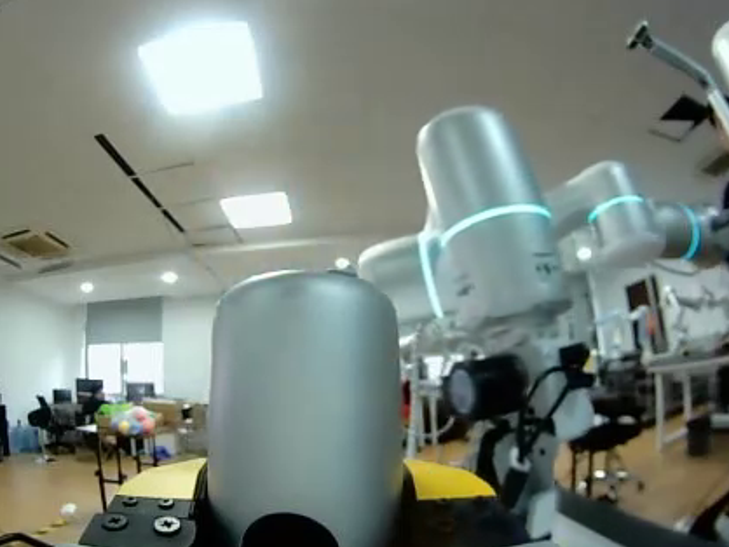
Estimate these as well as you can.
For the log: distance between the spot at (457, 195) and the spot at (157, 251)?
A: 14 feet
B: 8 feet
C: 5 feet

A

I want the depth gap: how far behind the spot at (40, 533) is the spot at (621, 298)?
A: 20 feet
B: 12 feet

B

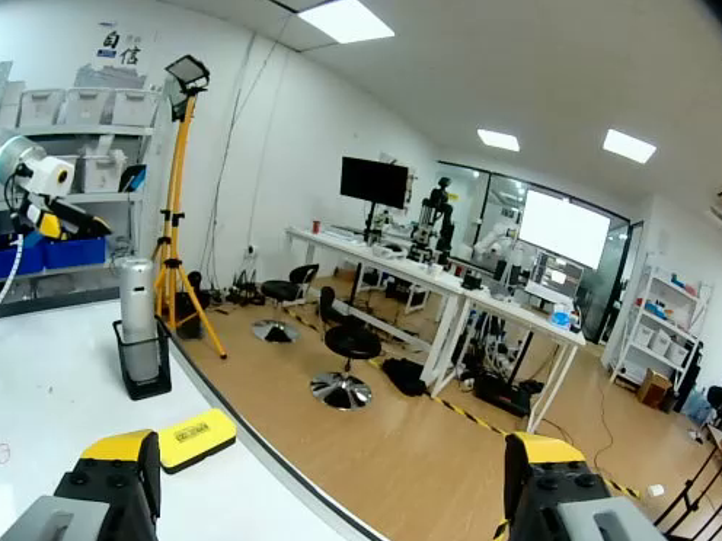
For the log: distance between the spot at (462, 343) and the spot at (387, 237)?
A: 4 feet
B: 3 feet

A

I want the depth gap: how far behind the spot at (338, 416) is the spot at (562, 389)?
A: 1 foot
B: 3 feet
C: 6 feet

B

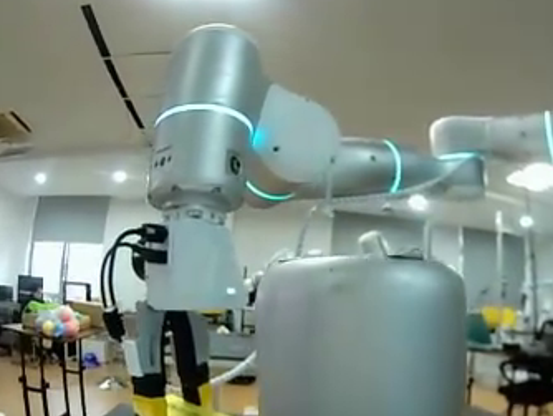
For the log: distance between the spot at (275, 68) and the spot at (547, 138)?
A: 8 feet
B: 2 feet
C: 1 foot
D: 4 feet

A

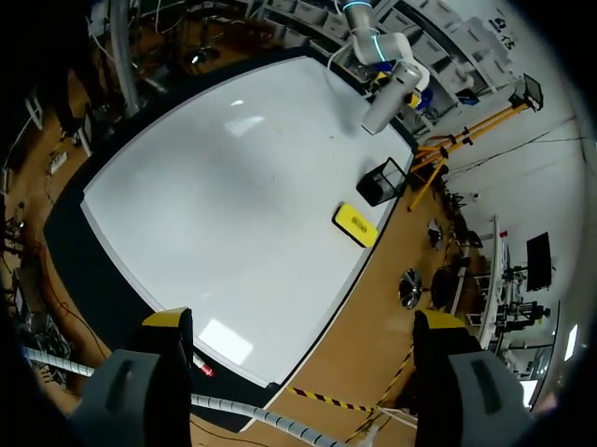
For the log: distance between the spot at (270, 359) and the spot at (426, 221)?
A: 4 feet
B: 7 feet

B

